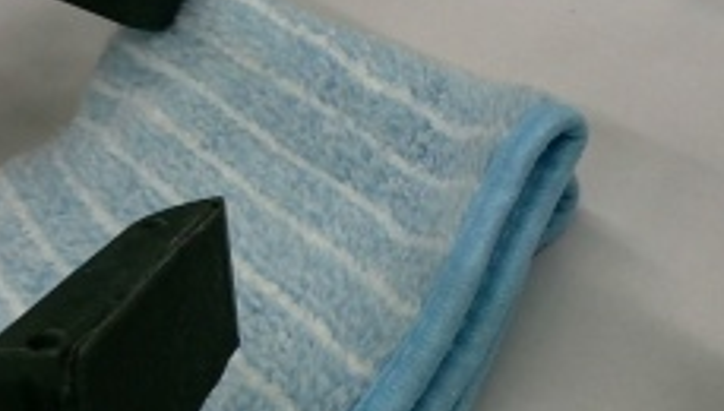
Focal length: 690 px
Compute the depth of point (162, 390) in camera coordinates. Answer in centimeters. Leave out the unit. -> 8
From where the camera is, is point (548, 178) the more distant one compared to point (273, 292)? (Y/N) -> N
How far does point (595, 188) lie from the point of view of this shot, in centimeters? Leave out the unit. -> 16
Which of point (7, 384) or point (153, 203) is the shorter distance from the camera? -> point (7, 384)
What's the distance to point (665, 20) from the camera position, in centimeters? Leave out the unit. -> 18
